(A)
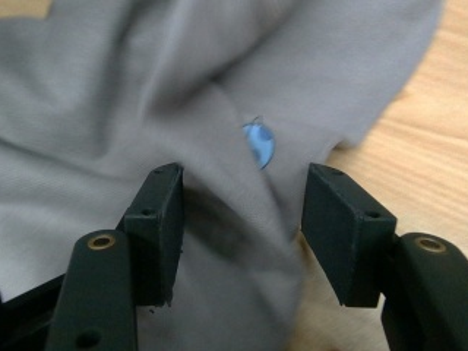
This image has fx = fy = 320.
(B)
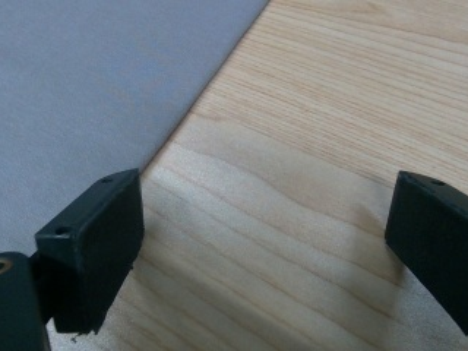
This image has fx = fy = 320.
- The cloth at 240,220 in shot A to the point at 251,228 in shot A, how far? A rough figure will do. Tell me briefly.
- Somewhere around 4 mm.
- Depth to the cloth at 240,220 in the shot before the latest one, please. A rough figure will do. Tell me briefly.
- 95 mm.
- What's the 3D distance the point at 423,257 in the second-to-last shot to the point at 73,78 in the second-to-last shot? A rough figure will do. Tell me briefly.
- Somewhere around 131 mm.
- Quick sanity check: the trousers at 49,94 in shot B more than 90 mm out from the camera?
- yep
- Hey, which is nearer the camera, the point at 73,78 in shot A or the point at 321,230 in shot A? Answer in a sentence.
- The point at 321,230 in shot A is the nearer one.
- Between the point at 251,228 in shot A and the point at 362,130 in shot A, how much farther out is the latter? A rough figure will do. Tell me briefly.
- Something like 39 mm.
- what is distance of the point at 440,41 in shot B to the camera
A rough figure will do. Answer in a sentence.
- I'd say 145 mm.
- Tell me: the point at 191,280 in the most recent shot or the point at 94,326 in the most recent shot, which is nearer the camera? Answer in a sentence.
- The point at 94,326 in the most recent shot is closer.
